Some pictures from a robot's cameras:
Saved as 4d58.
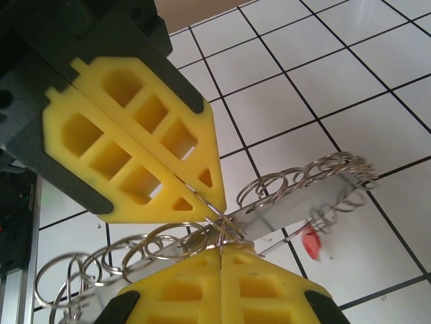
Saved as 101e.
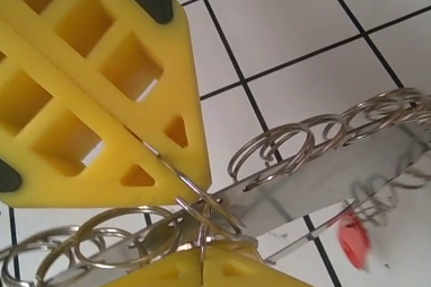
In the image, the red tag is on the right.
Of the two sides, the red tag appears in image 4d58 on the right.
